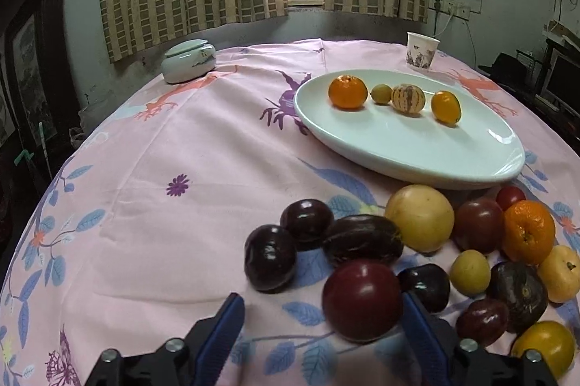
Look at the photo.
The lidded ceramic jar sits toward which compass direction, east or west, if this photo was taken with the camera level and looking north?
west
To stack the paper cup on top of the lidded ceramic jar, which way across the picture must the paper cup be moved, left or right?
left
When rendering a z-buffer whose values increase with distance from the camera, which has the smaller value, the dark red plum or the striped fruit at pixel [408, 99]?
the dark red plum
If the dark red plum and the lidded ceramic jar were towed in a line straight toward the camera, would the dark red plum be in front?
yes
